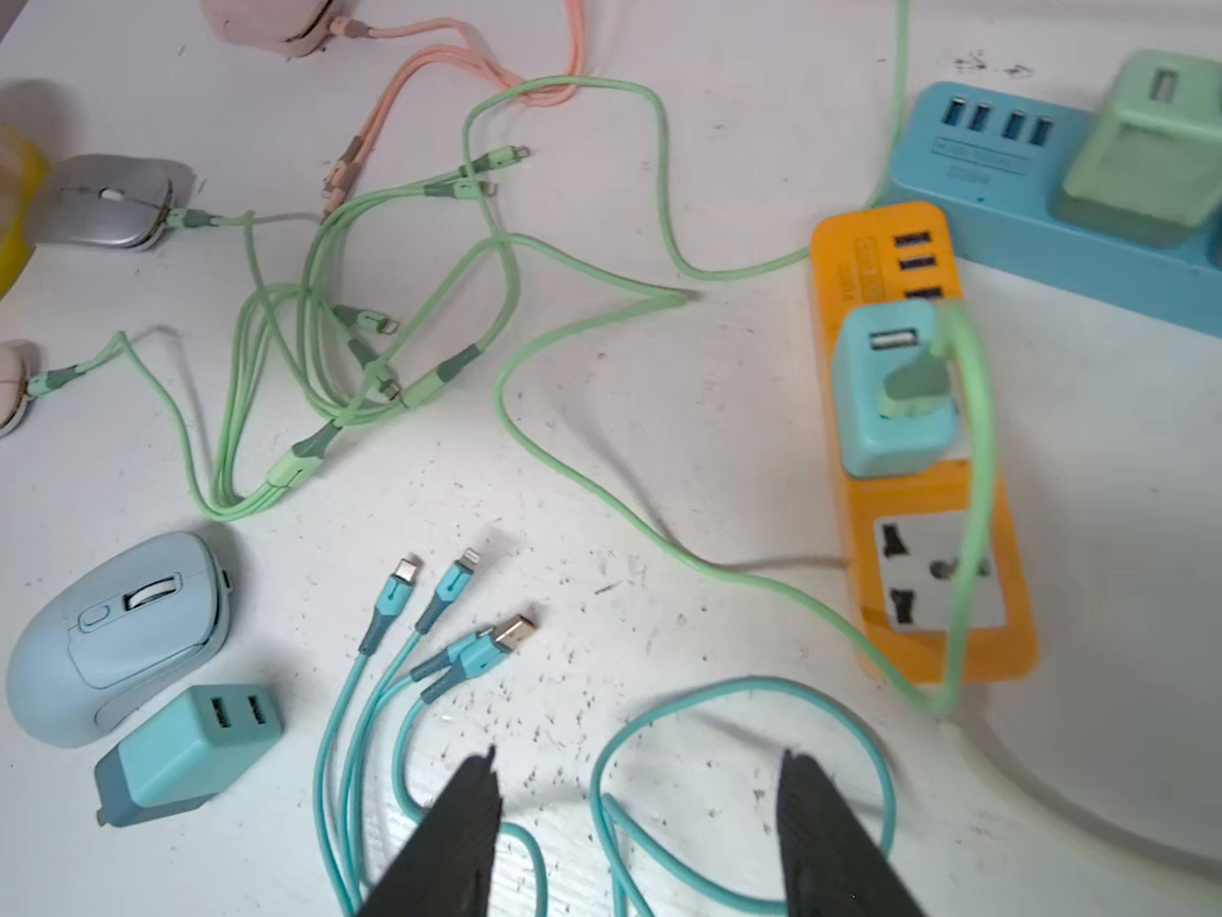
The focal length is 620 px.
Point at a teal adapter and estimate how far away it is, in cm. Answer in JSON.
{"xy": [214, 729], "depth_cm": 23.2}
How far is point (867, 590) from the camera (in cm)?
19.8
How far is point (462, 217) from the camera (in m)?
0.323
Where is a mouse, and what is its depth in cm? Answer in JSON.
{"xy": [135, 622], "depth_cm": 25.9}
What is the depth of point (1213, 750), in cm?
19.0
